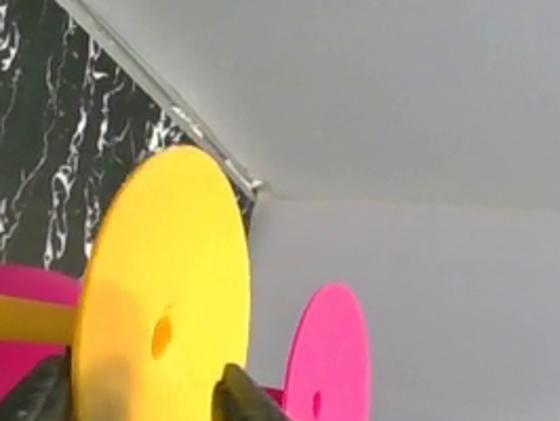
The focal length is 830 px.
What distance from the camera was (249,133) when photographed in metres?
0.934

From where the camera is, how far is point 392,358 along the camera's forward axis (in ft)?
3.183

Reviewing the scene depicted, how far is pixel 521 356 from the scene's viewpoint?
92.7 centimetres

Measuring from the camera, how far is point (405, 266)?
1014 millimetres

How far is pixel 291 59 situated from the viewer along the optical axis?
77.1 centimetres

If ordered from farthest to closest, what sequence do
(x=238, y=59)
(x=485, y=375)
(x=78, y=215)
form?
(x=485, y=375)
(x=238, y=59)
(x=78, y=215)

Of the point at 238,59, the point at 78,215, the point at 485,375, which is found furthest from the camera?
the point at 485,375

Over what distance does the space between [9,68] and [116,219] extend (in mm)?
519

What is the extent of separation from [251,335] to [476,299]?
28.2 centimetres

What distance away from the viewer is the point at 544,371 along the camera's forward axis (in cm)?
91.3

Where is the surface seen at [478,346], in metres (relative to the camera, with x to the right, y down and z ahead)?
(0.216, 0.151, 0.946)

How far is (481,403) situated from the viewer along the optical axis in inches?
36.17

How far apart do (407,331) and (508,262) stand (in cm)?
13.6

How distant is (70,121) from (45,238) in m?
0.103

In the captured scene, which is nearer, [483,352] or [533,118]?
[533,118]

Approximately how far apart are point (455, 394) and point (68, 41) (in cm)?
56.3

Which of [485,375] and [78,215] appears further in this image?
[485,375]

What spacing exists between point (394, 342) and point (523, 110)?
1.035 ft

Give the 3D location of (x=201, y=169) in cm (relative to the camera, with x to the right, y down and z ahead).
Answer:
(-1.6, -0.8, 16.4)

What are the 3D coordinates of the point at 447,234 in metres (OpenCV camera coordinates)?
(0.193, 0.030, 1.015)

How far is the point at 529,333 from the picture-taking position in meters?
0.936

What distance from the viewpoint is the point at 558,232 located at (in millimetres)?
974
